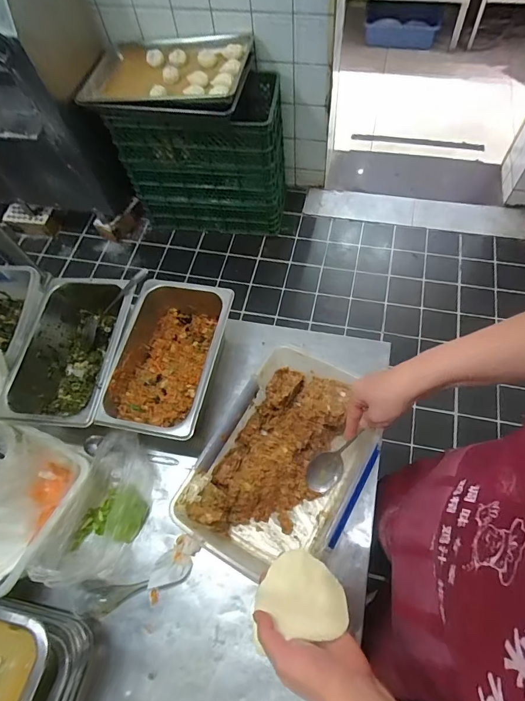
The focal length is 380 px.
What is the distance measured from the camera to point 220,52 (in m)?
1.39

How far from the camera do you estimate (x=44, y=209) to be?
1724mm

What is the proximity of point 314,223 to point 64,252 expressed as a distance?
45.25 inches

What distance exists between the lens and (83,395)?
659 millimetres

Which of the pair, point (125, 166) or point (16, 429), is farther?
point (125, 166)

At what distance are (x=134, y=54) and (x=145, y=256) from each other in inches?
27.39

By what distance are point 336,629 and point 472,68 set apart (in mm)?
2785

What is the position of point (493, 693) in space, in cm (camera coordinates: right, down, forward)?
(12.2, 18.0, 18.5)

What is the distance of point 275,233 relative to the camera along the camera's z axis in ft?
5.68

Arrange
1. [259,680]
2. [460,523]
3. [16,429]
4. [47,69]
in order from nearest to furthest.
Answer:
[460,523]
[259,680]
[16,429]
[47,69]

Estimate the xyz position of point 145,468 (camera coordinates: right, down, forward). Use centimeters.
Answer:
(-18.2, 18.5, 59.7)

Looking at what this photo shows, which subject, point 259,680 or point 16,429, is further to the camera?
point 16,429

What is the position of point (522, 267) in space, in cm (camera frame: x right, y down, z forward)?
(106.7, -33.4, 155.1)

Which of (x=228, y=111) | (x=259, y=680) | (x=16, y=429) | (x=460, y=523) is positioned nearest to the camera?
(x=460, y=523)

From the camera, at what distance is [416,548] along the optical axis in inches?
15.10

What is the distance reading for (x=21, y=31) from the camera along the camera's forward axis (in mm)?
1336

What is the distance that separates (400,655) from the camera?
1.232ft

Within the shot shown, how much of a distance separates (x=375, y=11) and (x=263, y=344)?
2.50 meters

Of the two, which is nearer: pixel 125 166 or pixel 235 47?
pixel 235 47

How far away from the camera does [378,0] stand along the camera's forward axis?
2.19 m

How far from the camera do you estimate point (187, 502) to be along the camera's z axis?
524 millimetres

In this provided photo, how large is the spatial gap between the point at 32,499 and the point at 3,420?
126 mm

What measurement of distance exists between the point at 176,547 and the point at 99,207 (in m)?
1.55
